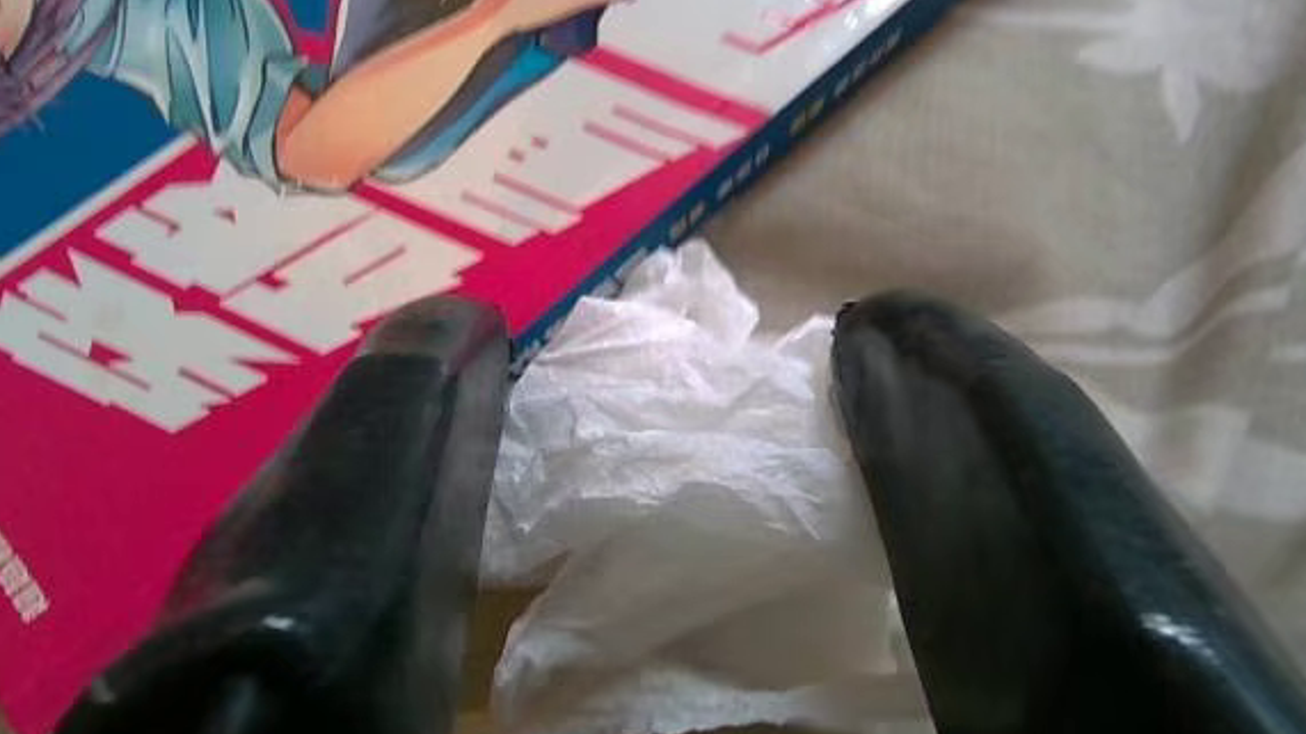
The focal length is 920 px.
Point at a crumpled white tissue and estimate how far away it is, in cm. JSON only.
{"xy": [664, 529], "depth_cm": 10.1}
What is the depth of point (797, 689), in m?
0.110
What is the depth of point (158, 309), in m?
0.112
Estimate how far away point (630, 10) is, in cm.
12.3
